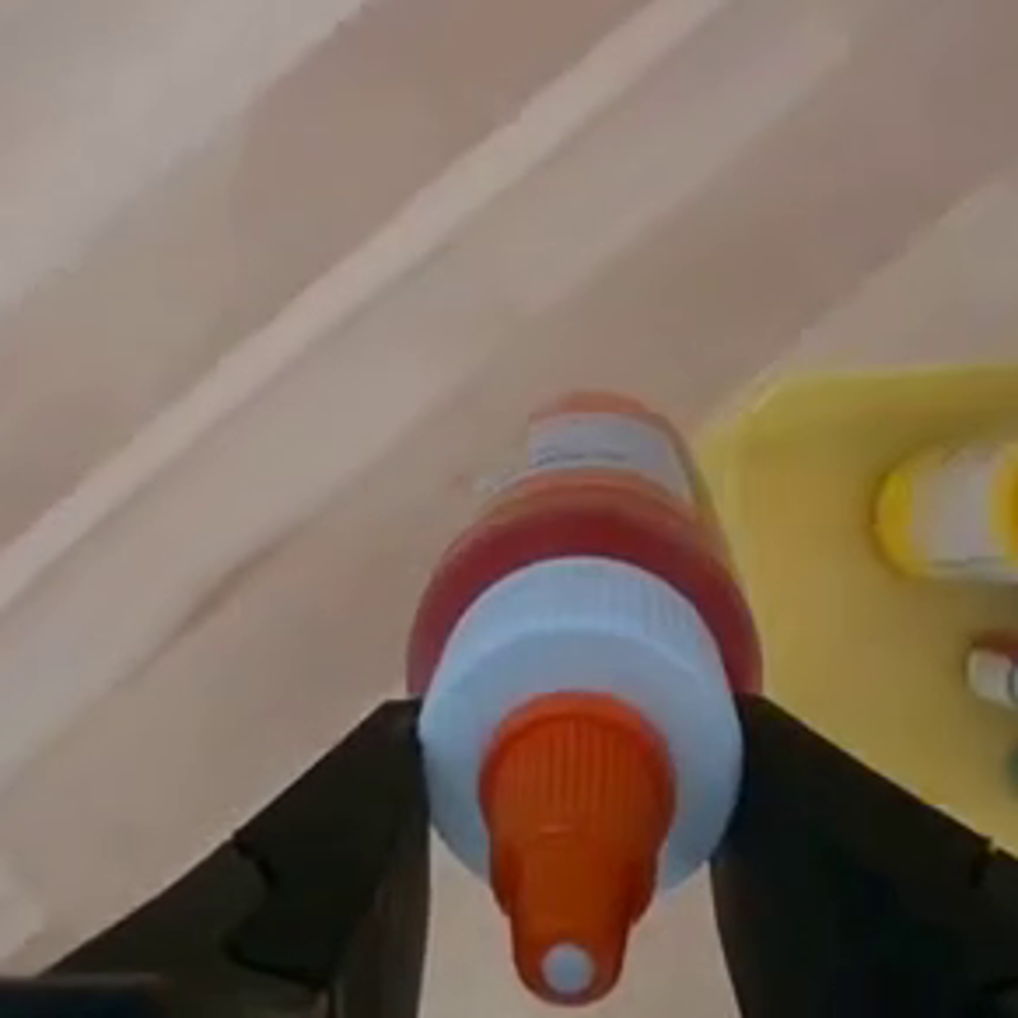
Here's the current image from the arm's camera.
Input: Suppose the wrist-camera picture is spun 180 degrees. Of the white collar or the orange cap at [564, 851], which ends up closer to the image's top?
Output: the orange cap
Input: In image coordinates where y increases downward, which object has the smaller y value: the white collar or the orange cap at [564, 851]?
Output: the white collar
